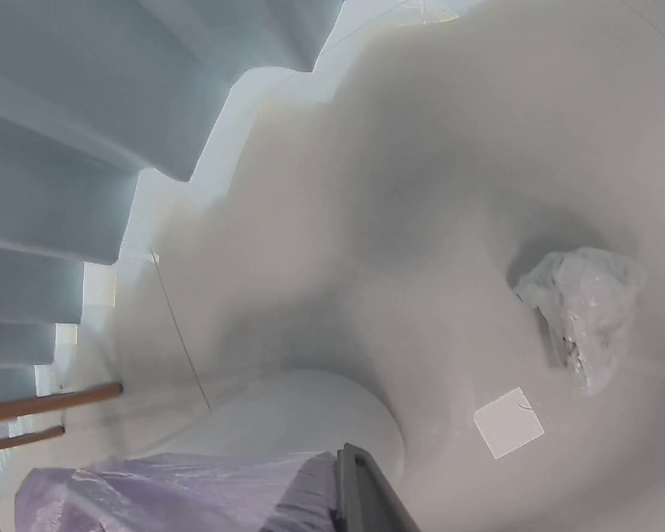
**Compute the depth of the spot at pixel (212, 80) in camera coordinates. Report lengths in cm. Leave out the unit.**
36.7

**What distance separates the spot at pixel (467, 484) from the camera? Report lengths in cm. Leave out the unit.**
24.6

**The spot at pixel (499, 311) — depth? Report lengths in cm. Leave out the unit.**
26.5

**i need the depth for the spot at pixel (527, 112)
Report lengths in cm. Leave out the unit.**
27.7

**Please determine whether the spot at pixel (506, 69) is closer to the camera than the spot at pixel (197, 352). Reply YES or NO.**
YES

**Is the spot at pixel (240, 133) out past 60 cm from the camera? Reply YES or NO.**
NO

